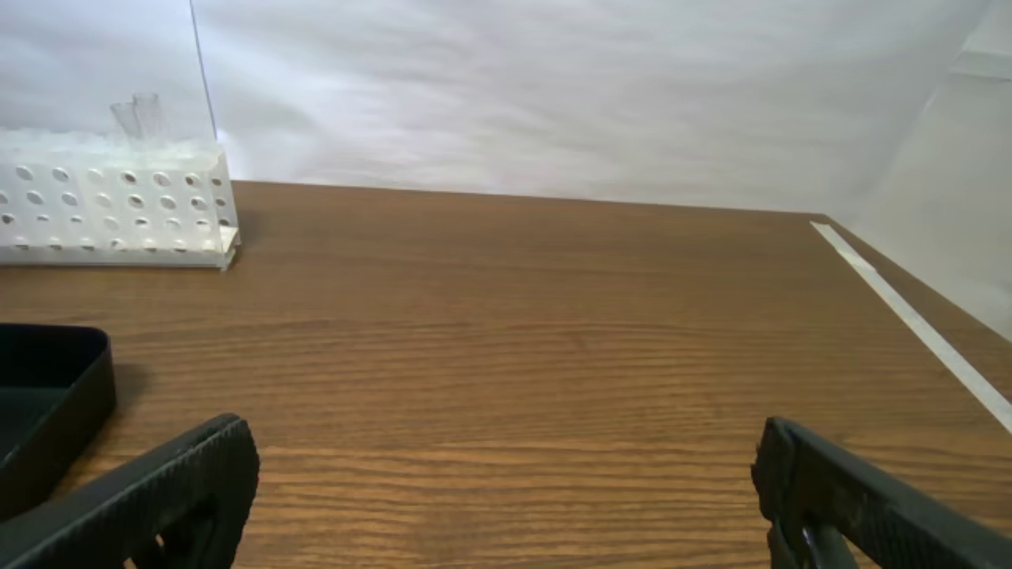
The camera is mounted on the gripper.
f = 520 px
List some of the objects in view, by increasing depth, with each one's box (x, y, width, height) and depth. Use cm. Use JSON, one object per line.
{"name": "black plastic tray", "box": [0, 324, 115, 198], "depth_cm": 30.6}
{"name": "white perforated rack", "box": [0, 130, 239, 140], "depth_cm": 38.8}

